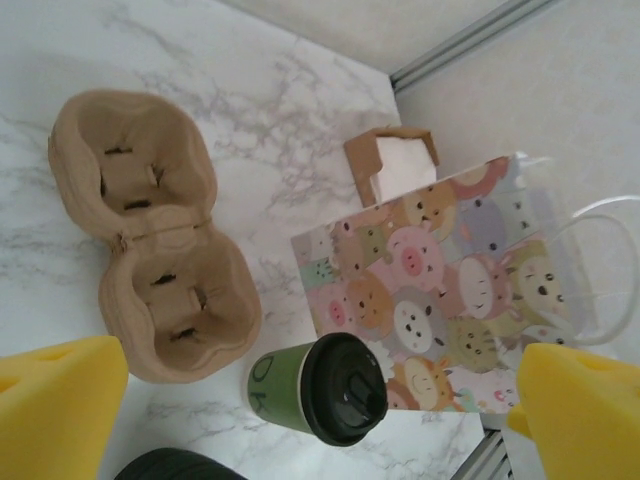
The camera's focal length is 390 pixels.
Query: Relative to the animal-print bag at (450, 289), where is the takeout coffee at (318, 388) along the camera's left/right, up/down and forward/back axes? [inches]
Result: 4.5 in to the left / 2.8 in down / 1.6 in back
Query: Could you check whether the pulp carrier is right or left of the gripper in this image?
Result: left
Query: In this photo, would you say the pulp carrier is down or up from the takeout coffee?
Result: up
